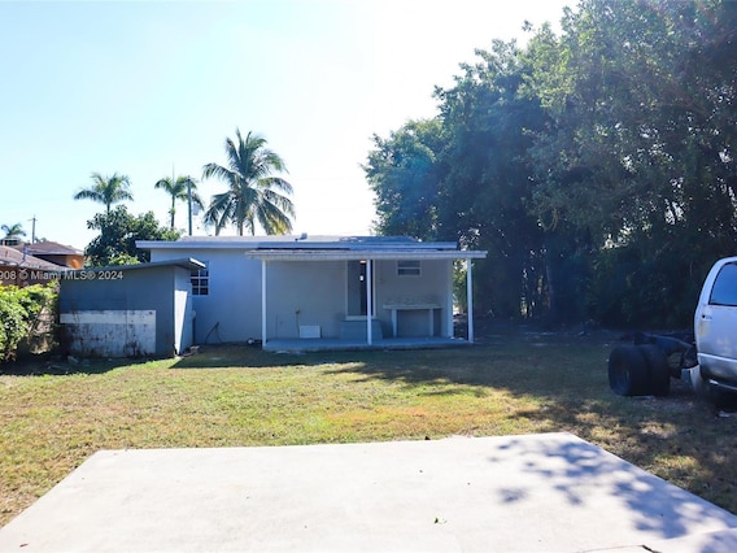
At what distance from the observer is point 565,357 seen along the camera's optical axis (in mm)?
12085

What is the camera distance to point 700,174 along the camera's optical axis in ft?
37.1

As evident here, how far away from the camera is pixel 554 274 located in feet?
68.2

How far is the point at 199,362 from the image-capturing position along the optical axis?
11755 mm

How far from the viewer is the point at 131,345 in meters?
12.5

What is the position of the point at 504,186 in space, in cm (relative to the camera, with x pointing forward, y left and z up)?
(1843, -464, 308)

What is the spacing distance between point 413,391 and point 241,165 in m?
24.5

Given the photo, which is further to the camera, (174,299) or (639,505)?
(174,299)

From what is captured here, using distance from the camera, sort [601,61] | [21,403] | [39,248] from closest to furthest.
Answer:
[21,403], [601,61], [39,248]

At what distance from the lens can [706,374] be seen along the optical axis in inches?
261

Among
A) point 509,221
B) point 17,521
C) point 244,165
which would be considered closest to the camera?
point 17,521

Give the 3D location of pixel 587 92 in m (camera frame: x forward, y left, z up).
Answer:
(13.33, -5.41, 4.54)

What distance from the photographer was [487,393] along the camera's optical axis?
7.85 m

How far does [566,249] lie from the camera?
20117 millimetres

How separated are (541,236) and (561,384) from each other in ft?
46.7

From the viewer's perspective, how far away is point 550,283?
20.8m

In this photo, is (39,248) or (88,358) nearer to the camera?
(88,358)

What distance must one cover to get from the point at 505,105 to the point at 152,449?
15.9 meters

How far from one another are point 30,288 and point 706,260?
1578 cm

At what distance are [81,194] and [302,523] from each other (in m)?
36.3

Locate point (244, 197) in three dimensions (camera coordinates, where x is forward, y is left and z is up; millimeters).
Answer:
(29770, 6805, 4319)

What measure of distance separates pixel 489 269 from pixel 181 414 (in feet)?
66.0

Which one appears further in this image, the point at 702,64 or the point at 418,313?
the point at 418,313
